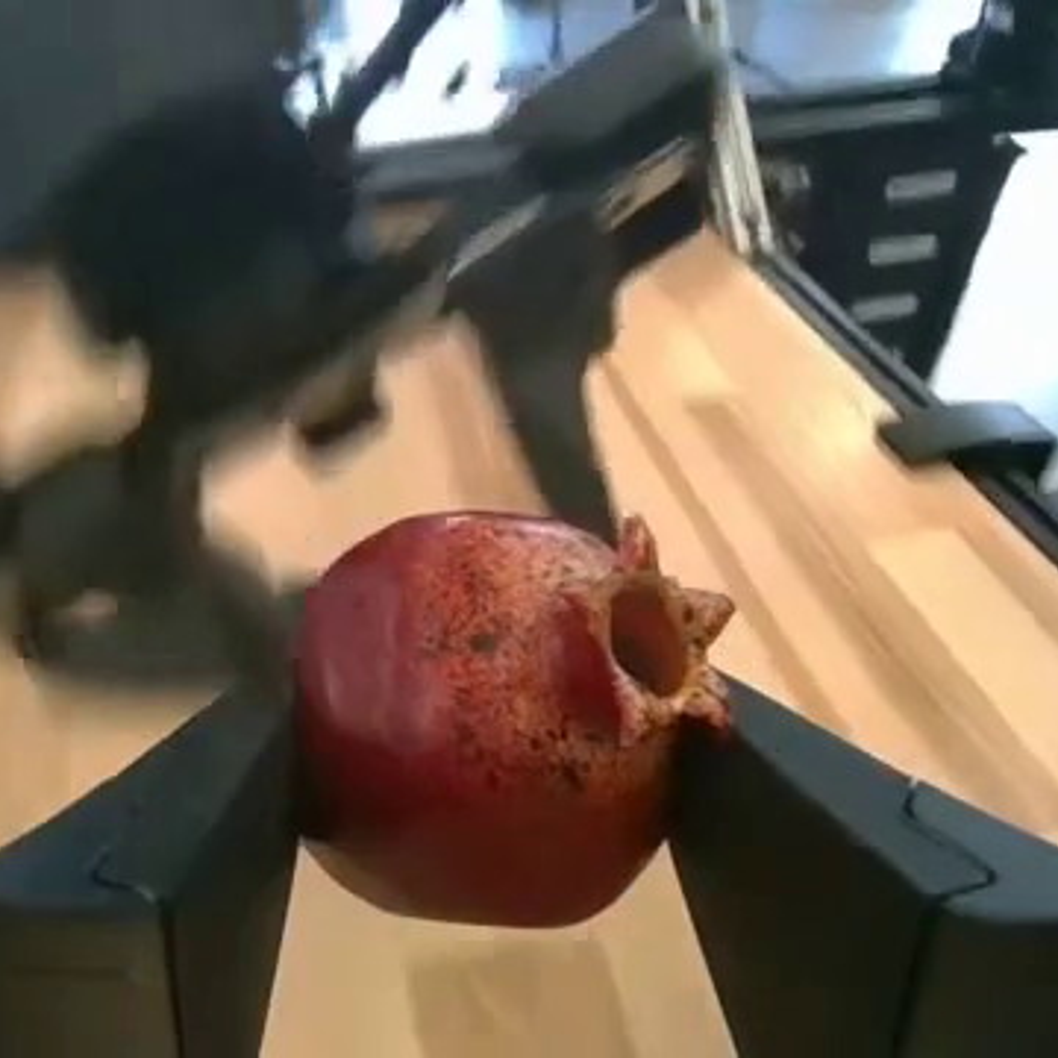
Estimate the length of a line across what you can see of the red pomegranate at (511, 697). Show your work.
True span ≈ 4.0 cm
Edge pixels: (500, 923), (521, 515)
Apparent span = sqrt((521 - 500)^2 + (923 - 515)^2) = 409 px
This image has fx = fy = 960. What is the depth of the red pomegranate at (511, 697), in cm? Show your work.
Depth = focal length * true span / apparent span = 960 * 4.0 / 409 = 9.4 cm
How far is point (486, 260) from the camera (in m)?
0.164
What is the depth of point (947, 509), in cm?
33.2
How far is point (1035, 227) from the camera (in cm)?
237.3
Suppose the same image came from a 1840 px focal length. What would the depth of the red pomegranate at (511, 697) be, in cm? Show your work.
Depth = focal length * true span / apparent span = 1840 * 4.0 / 409 = 18.0 cm
